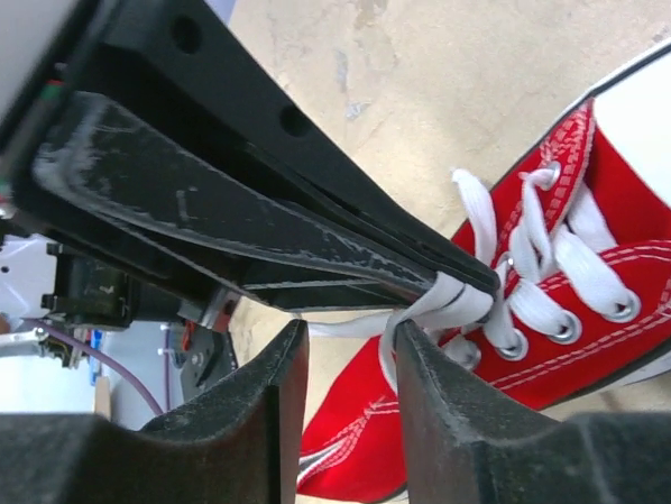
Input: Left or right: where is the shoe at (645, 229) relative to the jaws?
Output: right
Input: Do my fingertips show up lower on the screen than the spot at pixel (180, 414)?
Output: no
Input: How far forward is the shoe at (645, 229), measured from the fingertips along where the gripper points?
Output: 0.005 meters
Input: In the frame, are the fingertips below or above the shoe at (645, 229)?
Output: below
